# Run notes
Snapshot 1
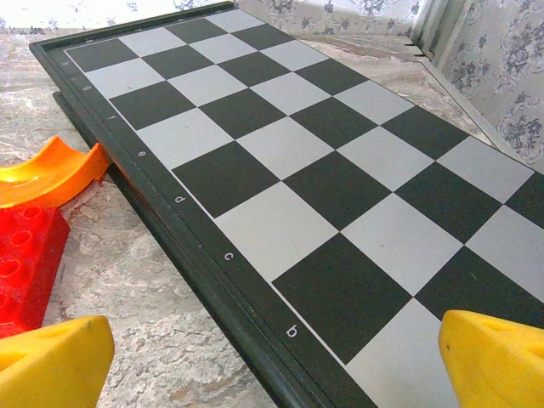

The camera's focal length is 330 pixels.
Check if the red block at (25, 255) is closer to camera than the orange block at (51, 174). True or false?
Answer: true
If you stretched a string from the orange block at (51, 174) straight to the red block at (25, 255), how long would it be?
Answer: ~6.7 cm
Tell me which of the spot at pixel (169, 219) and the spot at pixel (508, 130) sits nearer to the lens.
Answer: the spot at pixel (169, 219)
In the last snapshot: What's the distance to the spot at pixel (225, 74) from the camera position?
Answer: ~23.1 cm
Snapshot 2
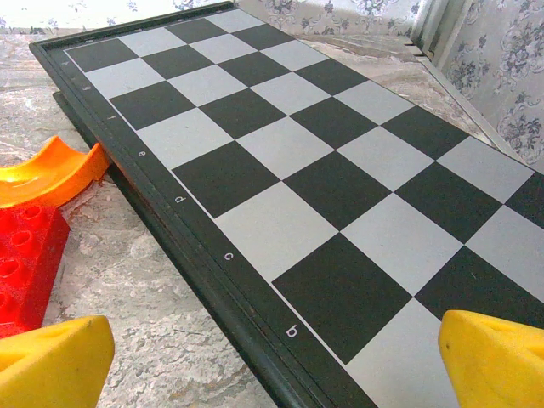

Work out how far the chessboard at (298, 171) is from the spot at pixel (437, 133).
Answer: ~9.6 cm
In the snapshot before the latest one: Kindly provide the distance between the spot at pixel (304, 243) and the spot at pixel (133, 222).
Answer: ~10.9 cm
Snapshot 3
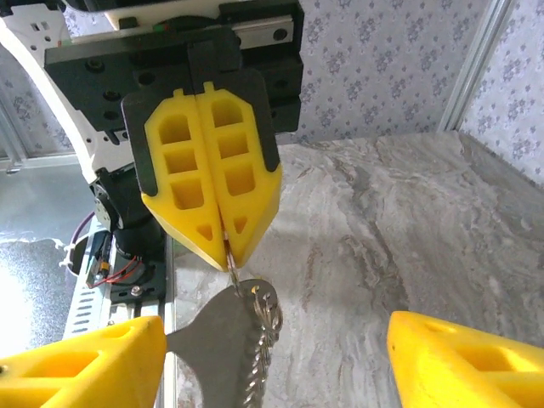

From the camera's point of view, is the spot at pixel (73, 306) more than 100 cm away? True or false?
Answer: false
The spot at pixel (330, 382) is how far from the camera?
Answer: ~36.8 cm
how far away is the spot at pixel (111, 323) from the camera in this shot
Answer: ~41.0 cm
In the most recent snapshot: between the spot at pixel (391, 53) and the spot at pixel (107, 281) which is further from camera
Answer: the spot at pixel (391, 53)
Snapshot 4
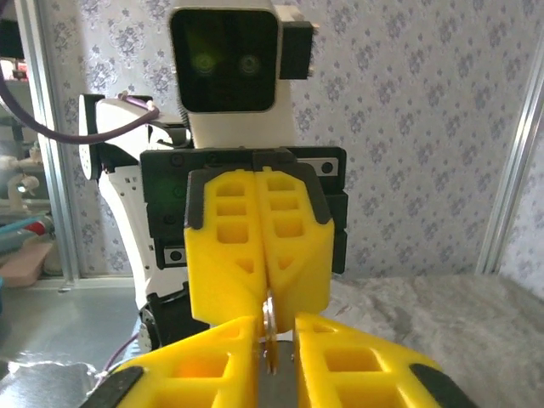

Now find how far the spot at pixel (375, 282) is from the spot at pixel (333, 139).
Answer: ~34.1 cm
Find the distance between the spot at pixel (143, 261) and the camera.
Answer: ~42.8 cm
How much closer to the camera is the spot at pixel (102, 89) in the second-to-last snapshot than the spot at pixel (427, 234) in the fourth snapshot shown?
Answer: 70.7 cm
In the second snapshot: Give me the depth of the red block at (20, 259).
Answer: ~15.1 cm
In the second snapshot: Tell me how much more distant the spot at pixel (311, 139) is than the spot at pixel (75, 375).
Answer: ~11.1 cm
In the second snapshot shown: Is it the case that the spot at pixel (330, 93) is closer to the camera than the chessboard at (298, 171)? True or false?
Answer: false
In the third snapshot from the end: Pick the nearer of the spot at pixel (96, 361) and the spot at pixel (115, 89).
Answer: the spot at pixel (96, 361)
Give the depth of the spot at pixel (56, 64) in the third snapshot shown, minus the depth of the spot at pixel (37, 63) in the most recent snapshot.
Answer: -46.2 cm
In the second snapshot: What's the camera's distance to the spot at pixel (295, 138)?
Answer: ~19.0 cm
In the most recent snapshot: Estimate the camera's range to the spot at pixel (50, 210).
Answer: ~101.7 cm
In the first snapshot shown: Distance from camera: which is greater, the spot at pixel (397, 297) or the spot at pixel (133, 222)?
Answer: the spot at pixel (133, 222)
